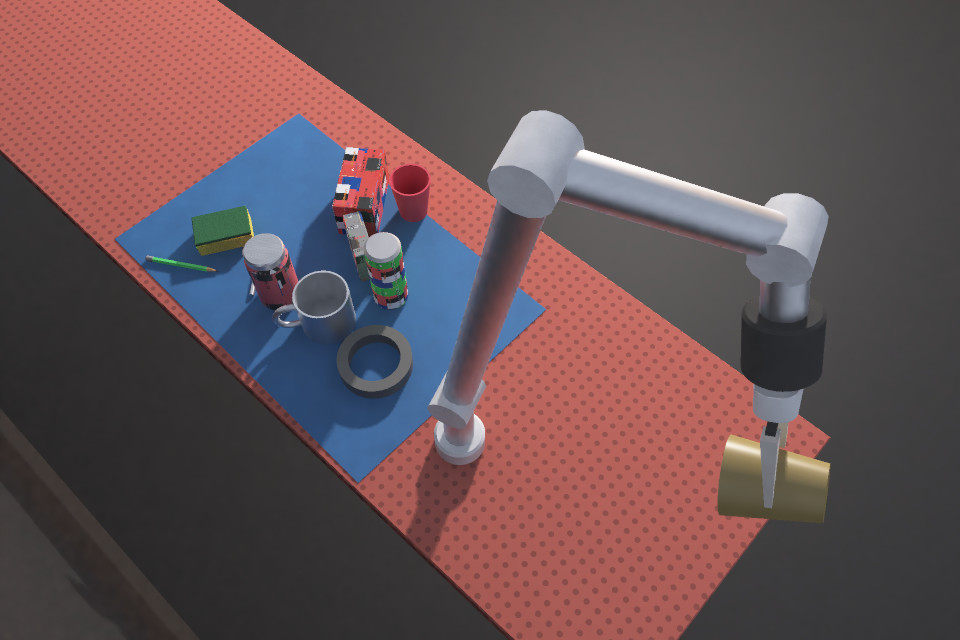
So how far away from us is the mug at (321, 301) in this picture? (in cm) Roughly is fine. Don't use digits.
one hundred twenty-seven centimetres
So how far away from us is the jar at (270, 270) in this picture? (in cm) Roughly is fine. Don't use digits.
one hundred eighteen centimetres
So how far away from us is the cup at (790, 487) in this picture? (in cm) Roughly is fine. Don't use digits.
eighty-one centimetres
